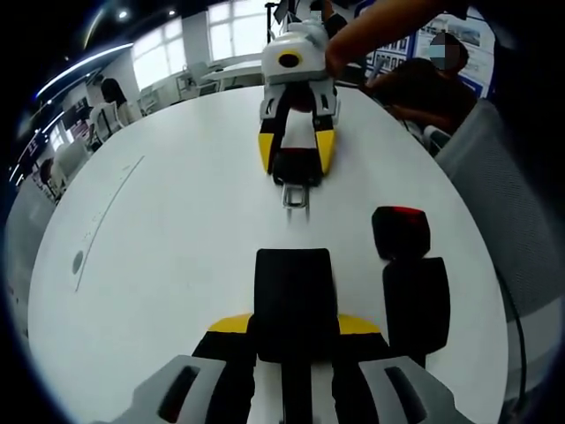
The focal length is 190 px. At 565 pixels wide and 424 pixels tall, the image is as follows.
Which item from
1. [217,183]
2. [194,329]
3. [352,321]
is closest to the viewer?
[352,321]

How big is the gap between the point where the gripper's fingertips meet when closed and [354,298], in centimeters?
4.7

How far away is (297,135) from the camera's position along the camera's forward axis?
26.7 centimetres

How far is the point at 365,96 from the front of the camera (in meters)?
0.447

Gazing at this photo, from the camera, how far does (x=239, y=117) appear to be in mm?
324

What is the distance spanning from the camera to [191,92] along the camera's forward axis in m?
2.743

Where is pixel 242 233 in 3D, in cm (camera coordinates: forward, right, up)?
(16.5, -4.4, -0.7)

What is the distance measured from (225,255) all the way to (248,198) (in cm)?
6.7

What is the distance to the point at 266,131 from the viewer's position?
0.200 meters

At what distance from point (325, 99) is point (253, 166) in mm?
123

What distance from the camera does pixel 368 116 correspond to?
33.5cm

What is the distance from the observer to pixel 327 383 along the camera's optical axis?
0.092 m

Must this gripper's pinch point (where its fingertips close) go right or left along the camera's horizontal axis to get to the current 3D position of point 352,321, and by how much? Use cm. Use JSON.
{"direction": "right", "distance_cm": 3.0}

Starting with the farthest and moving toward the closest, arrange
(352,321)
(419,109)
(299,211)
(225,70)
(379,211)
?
1. (225,70)
2. (419,109)
3. (299,211)
4. (379,211)
5. (352,321)

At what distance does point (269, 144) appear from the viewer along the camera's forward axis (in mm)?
198

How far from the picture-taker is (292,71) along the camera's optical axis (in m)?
0.167

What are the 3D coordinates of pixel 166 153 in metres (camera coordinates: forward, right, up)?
(0.265, -0.225, 0.131)

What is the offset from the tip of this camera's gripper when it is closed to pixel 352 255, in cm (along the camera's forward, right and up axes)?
(3.5, 4.9, 3.3)

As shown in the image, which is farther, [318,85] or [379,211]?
[318,85]

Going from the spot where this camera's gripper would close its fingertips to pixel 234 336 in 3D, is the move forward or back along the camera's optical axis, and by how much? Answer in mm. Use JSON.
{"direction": "back", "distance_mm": 39}

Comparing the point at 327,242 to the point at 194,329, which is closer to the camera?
the point at 194,329

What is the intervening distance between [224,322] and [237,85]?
250.3 centimetres

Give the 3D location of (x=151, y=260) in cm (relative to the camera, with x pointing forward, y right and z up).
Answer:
(14.8, -14.0, -3.5)

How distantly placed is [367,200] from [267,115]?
0.156 meters

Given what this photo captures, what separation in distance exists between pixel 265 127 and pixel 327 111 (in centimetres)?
7.7

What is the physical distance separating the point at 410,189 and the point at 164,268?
0.288m

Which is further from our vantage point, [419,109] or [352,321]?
[419,109]
